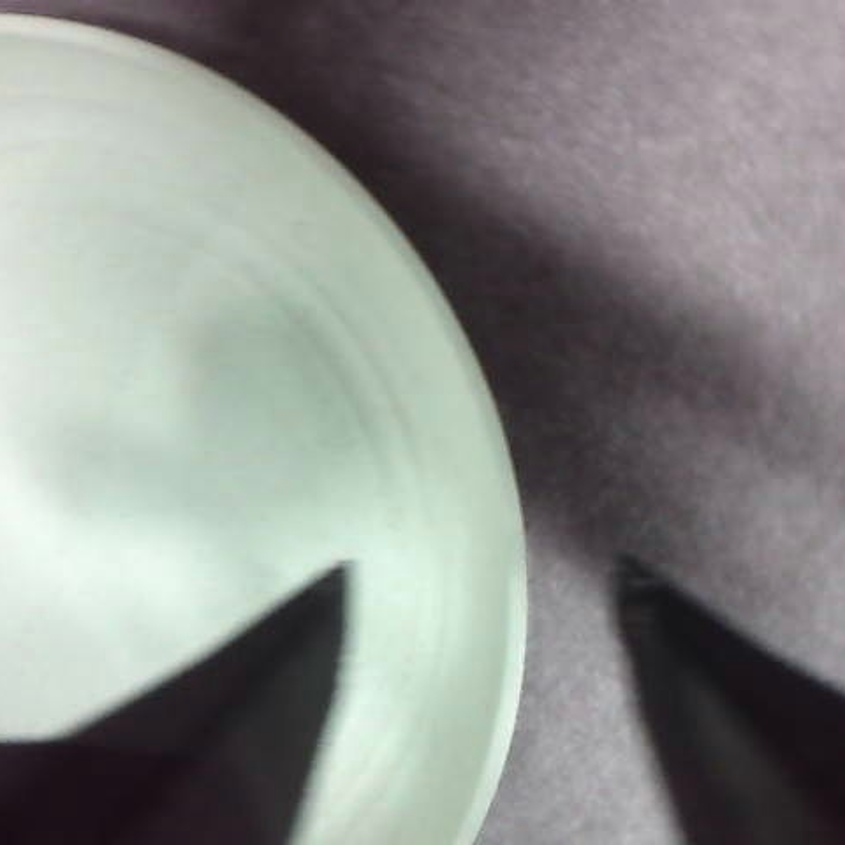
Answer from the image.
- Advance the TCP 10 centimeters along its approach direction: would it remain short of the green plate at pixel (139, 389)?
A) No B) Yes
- A) No
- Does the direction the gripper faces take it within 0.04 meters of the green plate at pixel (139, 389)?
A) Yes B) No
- B) No
